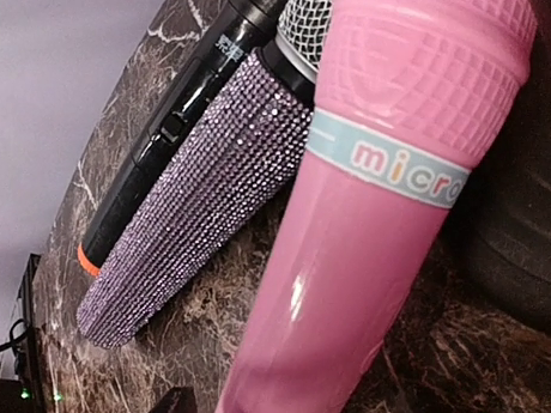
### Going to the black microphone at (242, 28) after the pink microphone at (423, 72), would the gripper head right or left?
left

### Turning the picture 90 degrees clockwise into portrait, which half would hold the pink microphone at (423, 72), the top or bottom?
bottom

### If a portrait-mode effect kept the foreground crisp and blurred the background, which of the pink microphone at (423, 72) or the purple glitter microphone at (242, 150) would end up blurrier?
the purple glitter microphone

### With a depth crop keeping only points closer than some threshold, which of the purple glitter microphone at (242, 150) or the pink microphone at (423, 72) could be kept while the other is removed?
the pink microphone

